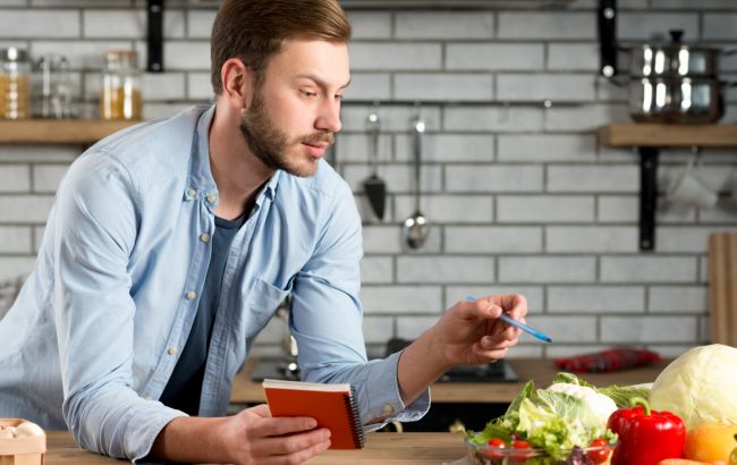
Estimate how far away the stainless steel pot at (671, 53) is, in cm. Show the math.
Endpoints: (623, 52), (721, 51)
Actual span ≈ 23.1 cm
Span in the image = √((721 - 623)² + (52 - 51)²) = 98 px
Focal length ≈ 1670 px
Distance = focal length × actual span / span in the image = 1670 × 23.1 / 98 = 393.6 cm
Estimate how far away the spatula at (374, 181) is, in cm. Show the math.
Endpoints: (375, 112), (375, 217)
Actual span ≈ 25.8 cm
Span in the image = 217 - 112 = 105 px
Distance = focal length × actual span / span in the image = 1670 × 25.8 / 105 = 410.3 cm
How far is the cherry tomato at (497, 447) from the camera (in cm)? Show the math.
Endpoints: (496, 437), (496, 461)
Actual span ≈ 3.2 cm
Span in the image = 461 - 437 = 24 px
Distance = focal length × actual span / span in the image = 1670 × 3.2 / 24 = 222.7 cm
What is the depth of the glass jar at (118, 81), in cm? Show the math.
Endpoints: (121, 50), (121, 120)
Actual span ≈ 17.1 cm
Span in the image = 120 - 50 = 70 px
Distance = focal length × actual span / span in the image = 1670 × 17.1 / 70 = 408.0 cm
